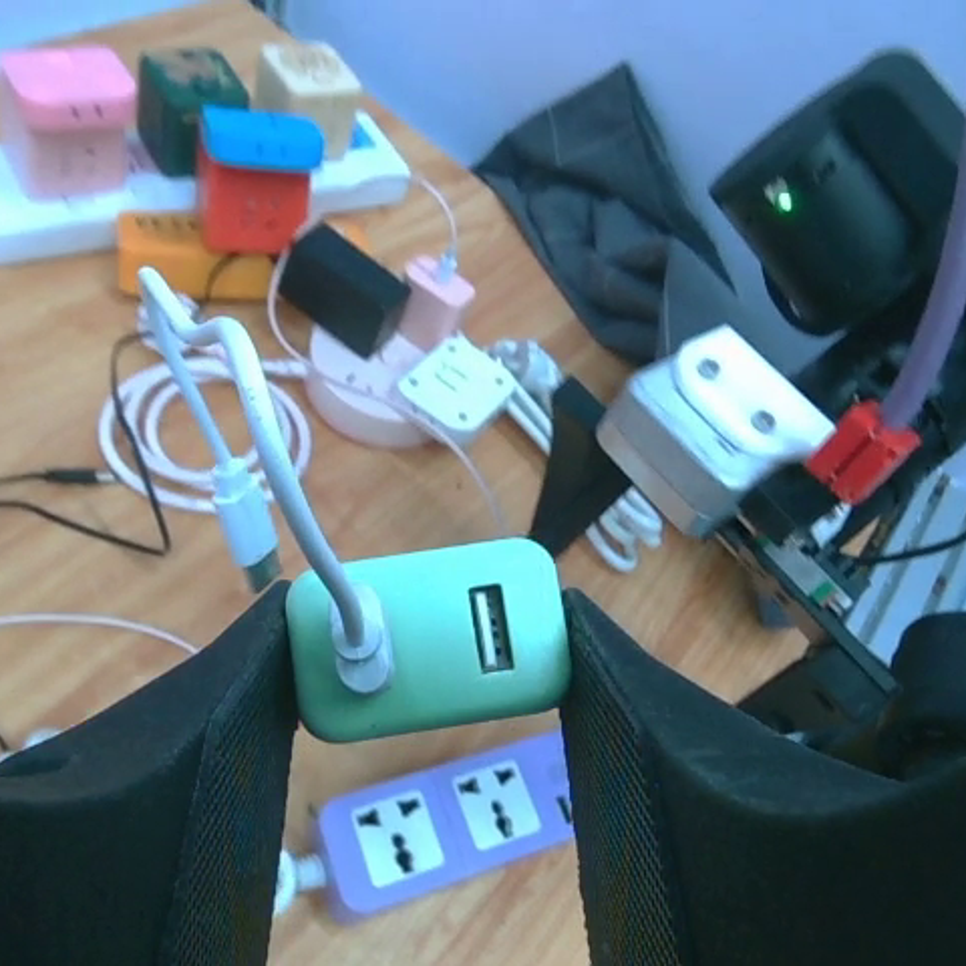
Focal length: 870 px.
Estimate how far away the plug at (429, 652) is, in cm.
12.4
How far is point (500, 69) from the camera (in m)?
0.724
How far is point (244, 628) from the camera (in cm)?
11.8
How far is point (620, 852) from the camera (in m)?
0.091
